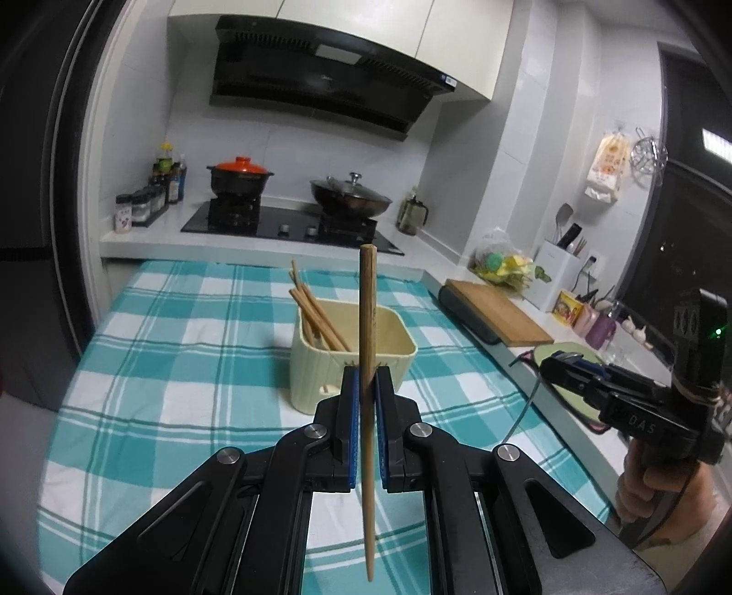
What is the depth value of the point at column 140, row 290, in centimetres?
49.0 cm
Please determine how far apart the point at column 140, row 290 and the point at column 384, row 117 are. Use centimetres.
111.6 cm
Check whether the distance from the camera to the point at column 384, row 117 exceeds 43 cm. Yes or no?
yes
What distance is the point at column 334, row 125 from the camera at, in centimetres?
108.0 cm
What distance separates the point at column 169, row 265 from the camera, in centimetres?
60.9 cm
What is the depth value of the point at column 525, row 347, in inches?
23.7 in
